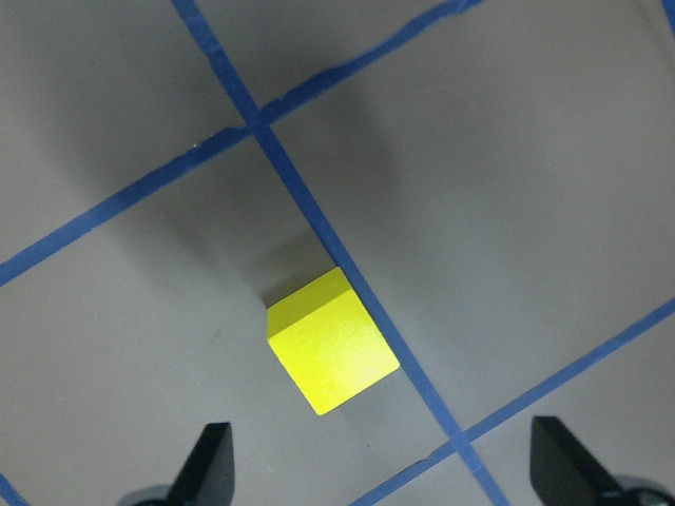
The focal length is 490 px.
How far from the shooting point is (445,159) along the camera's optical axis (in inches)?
11.13

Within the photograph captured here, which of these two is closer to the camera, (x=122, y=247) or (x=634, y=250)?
(x=122, y=247)

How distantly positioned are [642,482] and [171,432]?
328 mm

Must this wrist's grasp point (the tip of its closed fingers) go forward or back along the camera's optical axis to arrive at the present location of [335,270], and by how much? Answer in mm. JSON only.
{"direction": "forward", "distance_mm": 119}

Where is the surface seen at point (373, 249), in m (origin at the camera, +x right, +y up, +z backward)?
(0.020, 0.003, -0.286)

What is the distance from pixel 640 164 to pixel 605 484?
0.255 metres

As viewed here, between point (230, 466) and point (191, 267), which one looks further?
point (191, 267)

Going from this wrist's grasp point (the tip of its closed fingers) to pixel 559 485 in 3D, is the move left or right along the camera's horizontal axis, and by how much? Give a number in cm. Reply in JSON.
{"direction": "right", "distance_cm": 4.4}

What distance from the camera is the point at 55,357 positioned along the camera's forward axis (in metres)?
0.269

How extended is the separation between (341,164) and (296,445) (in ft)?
0.568

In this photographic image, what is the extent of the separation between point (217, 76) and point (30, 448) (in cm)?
23.4

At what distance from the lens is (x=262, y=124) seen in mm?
262

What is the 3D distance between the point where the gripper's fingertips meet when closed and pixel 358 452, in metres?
0.165

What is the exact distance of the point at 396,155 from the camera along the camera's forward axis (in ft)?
0.910

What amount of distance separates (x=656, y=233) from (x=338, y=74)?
22.7 cm

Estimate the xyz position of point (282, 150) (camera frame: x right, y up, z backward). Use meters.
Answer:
(-0.032, 0.057, -0.266)

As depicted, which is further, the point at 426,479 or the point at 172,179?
the point at 426,479

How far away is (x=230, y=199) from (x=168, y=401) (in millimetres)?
123

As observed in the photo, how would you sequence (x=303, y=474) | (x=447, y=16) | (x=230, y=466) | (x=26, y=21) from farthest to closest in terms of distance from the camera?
(x=303, y=474) → (x=447, y=16) → (x=26, y=21) → (x=230, y=466)

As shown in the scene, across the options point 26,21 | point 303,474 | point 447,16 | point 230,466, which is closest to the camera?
point 230,466

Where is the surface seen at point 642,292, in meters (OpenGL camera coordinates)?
(0.198, -0.025, -0.320)

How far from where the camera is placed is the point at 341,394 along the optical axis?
0.806 ft

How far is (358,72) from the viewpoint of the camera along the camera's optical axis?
265 mm

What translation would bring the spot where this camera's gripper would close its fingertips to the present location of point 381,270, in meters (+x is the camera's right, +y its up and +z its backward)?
(0.012, 0.048, -0.129)

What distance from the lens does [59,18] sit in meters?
0.238

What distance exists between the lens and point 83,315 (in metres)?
0.267

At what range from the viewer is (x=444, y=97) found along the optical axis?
276 millimetres
